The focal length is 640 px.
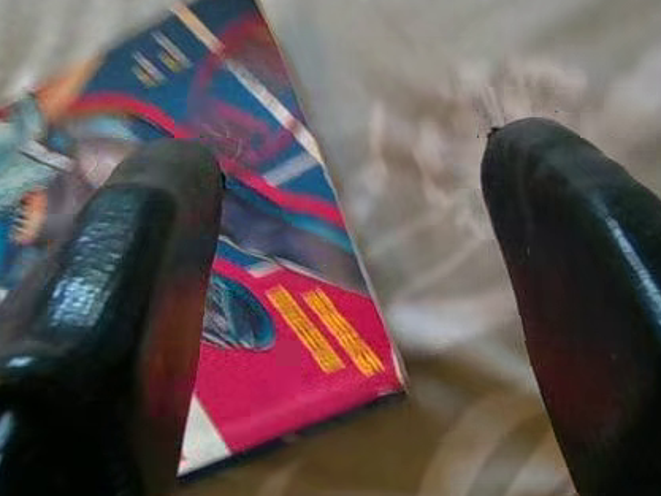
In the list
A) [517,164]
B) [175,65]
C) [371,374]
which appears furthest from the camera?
[175,65]

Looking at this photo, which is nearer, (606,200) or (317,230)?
(606,200)

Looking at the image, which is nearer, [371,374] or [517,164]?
[517,164]

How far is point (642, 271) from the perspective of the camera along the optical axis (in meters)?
0.061

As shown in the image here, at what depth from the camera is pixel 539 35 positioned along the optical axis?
203 mm

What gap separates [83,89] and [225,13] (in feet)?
0.197

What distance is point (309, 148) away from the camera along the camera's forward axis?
8.18 inches

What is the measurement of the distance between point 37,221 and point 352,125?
0.116 m

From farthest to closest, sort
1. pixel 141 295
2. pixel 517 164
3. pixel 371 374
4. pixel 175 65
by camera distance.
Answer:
pixel 175 65
pixel 371 374
pixel 517 164
pixel 141 295

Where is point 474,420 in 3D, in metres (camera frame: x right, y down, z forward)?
(0.042, 0.050, 0.184)

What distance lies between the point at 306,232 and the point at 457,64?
0.078 metres

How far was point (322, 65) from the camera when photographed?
227 mm

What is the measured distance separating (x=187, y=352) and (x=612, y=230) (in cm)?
5.1

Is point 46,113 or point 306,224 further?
point 46,113

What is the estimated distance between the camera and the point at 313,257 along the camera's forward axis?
19.3 centimetres

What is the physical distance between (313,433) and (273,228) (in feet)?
0.203

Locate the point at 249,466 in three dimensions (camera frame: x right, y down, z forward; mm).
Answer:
(-24, 64, 189)

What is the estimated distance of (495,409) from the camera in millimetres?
184

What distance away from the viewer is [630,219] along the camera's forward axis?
66mm

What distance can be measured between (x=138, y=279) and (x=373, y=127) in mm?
161

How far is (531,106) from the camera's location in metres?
0.196

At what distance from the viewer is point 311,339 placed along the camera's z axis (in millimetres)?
186

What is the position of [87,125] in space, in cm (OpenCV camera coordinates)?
(-8.9, -4.5, 23.1)
